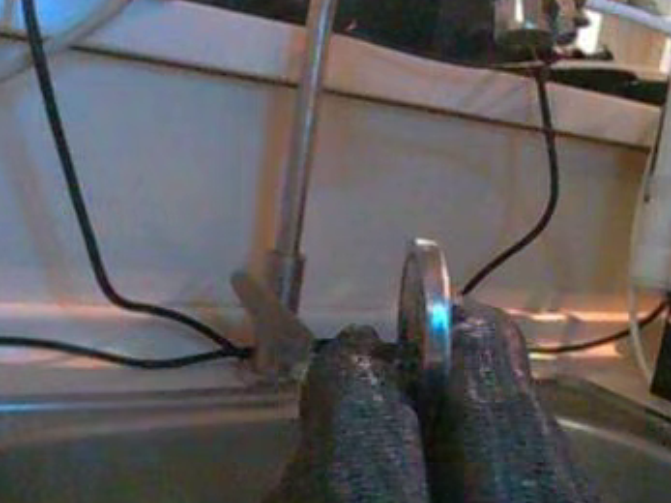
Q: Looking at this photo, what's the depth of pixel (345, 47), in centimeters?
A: Depth: 53.0 centimeters.
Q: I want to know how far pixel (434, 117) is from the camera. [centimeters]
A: The depth is 60.2 centimeters.
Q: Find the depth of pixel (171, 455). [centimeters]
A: About 45.5 centimeters from the camera.
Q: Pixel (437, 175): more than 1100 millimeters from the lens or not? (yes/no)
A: No.
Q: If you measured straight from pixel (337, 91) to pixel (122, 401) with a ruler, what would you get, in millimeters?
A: 254 millimeters or so.
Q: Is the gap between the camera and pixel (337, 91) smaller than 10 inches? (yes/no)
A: No.
